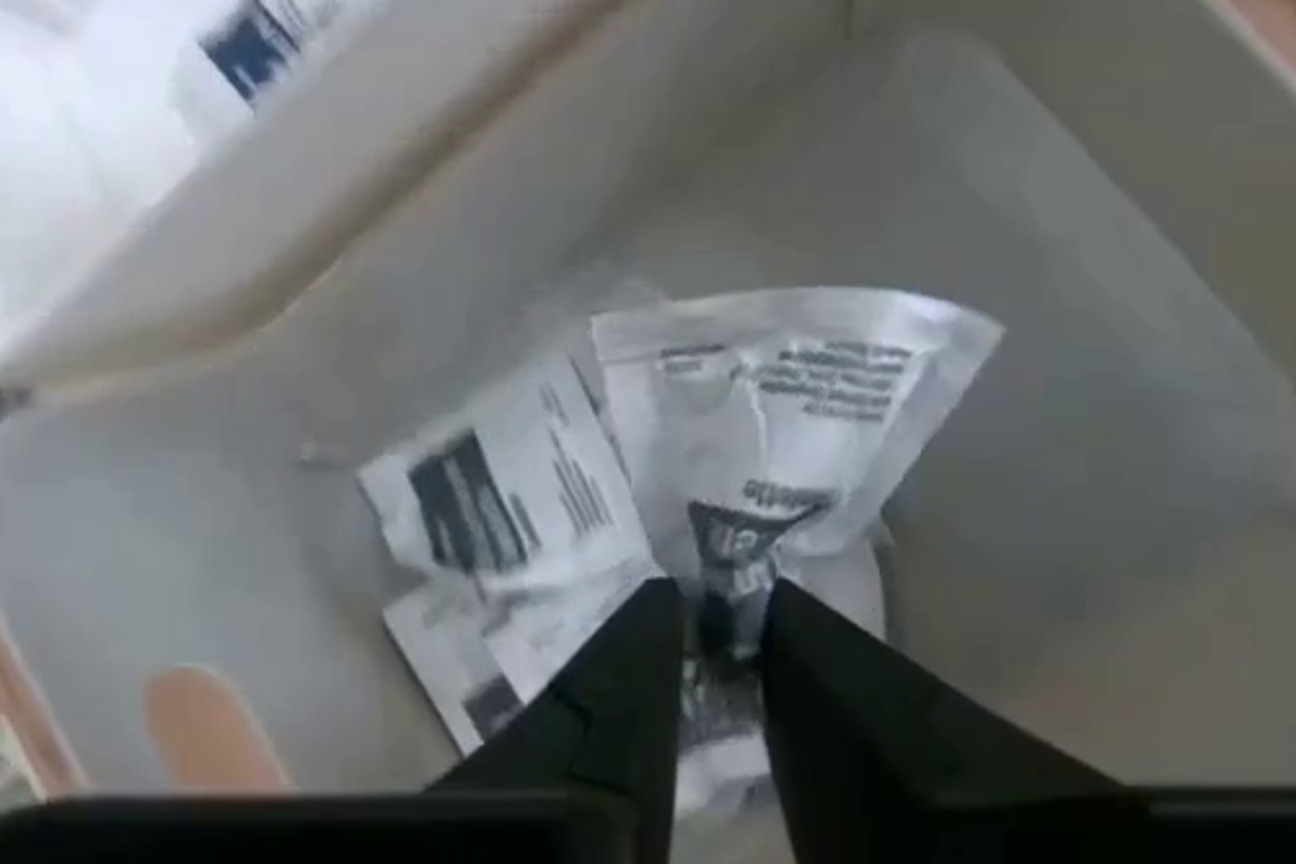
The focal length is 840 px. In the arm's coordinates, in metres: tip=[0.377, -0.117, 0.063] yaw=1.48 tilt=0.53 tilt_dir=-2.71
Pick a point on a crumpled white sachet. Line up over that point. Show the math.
Crumpled white sachet: pixel (774, 412)
Where the gripper would land: (733, 605)
Offset right in the picture ≈ 0.006 m
Offset up in the picture ≈ 0.025 m
Picture right, in the arm's axes = (cos(yaw), sin(yaw)) = (cos(1.48), sin(1.48)) = (0.091, 0.996)
Picture up, in the arm's axes = (-sin(yaw), cos(yaw)) = (-0.996, 0.091)
Move = offset right × picture right + offset up × picture up = 0.006 × (0.091, 0.996) + 0.025 × (-0.996, 0.091) = (-0.024, 0.008) m
Target = tip + move = (0.377, -0.117) + (-0.024, 0.008) = (0.353, -0.109) m
Distance to move = √((-0.024)² + 0.008²) = 0.025 m
Lined up to begin with (within 0.02 m)? 0.025 ≥ 0.02, so no
